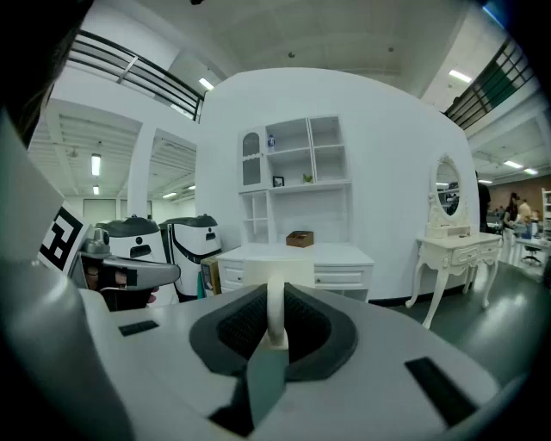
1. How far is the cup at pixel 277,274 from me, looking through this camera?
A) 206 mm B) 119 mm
B) 119 mm
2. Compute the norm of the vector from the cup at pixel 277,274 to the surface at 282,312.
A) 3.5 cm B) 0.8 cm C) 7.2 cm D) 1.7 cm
A) 3.5 cm
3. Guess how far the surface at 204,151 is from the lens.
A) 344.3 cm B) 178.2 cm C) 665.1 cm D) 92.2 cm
B) 178.2 cm
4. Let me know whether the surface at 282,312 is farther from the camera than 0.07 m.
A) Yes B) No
A) Yes
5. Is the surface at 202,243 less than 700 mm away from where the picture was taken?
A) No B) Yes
A) No
